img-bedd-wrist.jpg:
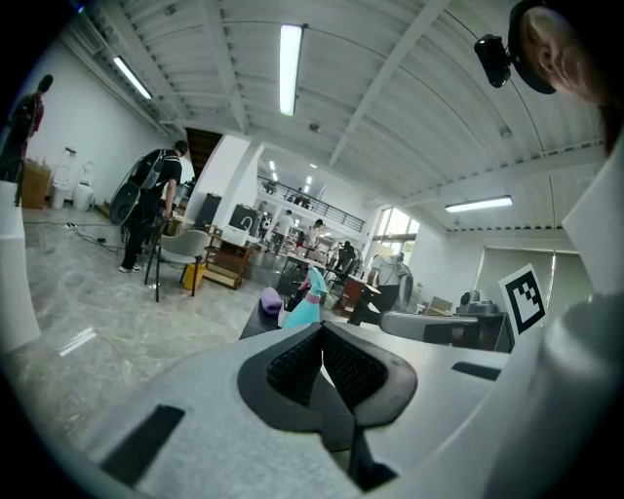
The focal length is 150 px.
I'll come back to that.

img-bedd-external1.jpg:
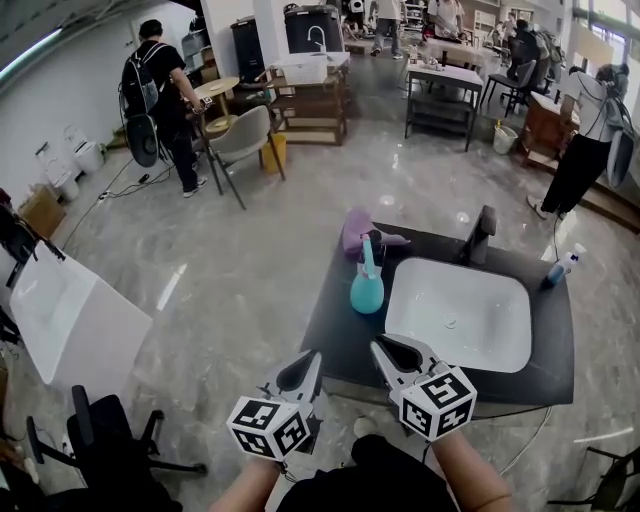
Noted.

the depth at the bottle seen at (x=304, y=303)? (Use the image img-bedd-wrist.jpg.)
0.31 m
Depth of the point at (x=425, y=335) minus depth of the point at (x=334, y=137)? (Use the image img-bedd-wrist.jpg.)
-2.08 m
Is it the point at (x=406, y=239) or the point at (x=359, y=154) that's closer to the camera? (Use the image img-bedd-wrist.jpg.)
the point at (x=359, y=154)
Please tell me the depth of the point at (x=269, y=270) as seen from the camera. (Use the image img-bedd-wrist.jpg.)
2.78 m
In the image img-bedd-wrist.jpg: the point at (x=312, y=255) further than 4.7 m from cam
no
